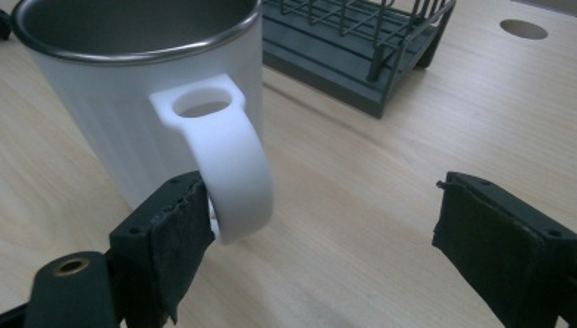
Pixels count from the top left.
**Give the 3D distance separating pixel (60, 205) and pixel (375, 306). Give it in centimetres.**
17.7 cm

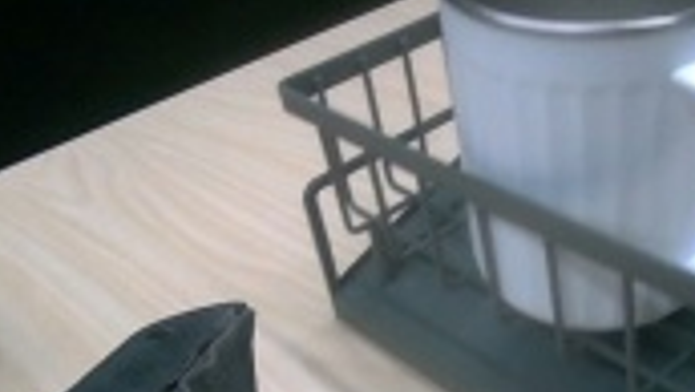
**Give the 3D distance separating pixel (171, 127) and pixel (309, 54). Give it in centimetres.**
11.3 cm

